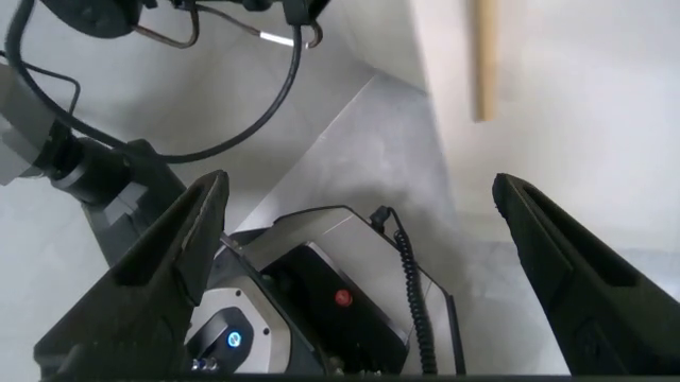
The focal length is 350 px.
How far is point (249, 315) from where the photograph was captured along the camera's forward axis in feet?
1.616

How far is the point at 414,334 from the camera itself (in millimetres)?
670

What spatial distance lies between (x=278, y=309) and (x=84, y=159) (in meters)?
0.396

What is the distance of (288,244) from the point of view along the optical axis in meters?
0.813

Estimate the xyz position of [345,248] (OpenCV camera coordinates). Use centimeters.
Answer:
(1.4, 13.0, 78.7)

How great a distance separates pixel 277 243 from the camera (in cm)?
81.6

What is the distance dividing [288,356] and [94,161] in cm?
43.9

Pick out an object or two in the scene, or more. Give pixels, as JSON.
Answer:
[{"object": "gold handle", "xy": [483, 58]}]

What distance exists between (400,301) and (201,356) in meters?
0.383

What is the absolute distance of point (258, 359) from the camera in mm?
469

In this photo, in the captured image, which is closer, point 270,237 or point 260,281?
point 260,281

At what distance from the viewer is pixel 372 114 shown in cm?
97.3

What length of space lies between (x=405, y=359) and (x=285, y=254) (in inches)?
13.23

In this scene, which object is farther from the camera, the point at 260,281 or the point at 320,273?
the point at 320,273

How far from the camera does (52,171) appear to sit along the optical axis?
20.88 inches

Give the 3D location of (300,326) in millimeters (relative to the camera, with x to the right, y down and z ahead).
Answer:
(-56, 193, 496)

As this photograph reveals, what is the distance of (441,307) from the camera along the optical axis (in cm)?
68.4
